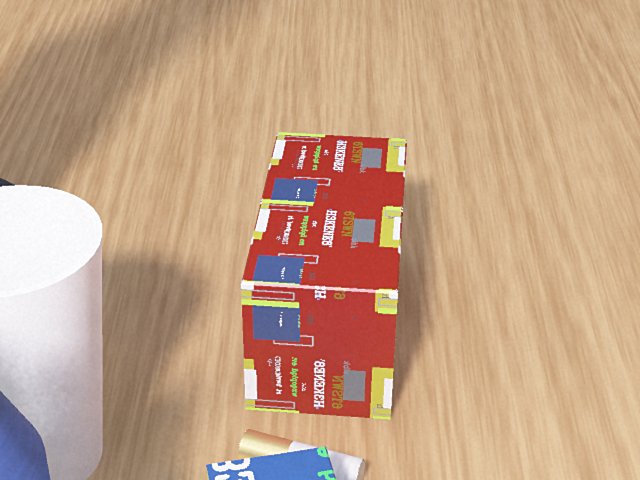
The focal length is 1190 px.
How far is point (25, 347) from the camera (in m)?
0.419
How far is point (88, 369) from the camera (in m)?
0.449
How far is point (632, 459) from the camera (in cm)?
49.4
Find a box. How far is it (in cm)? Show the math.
Pixel: (325, 277)
Opposite edges: (245, 269), (398, 279)
Apparent span = sqrt((398 - 245)^2 + (279 - 269)^2) = 153 px
Physical span ≈ 6.2 cm
Distance from the camera = focal length * physical span / apparent span = 1190 * 6.2 / 153 = 48.2 cm
